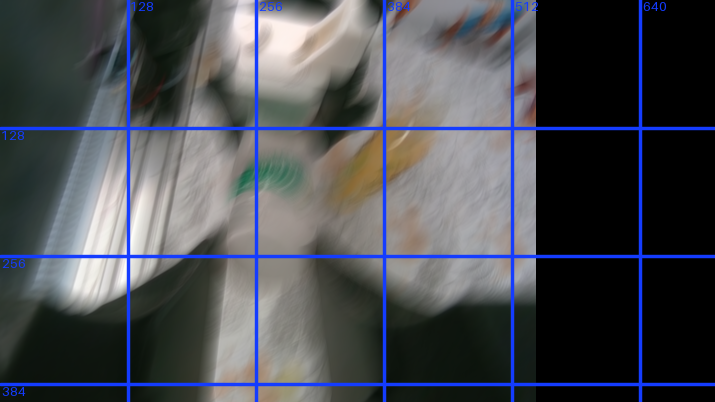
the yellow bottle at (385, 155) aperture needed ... 5.7 cm.
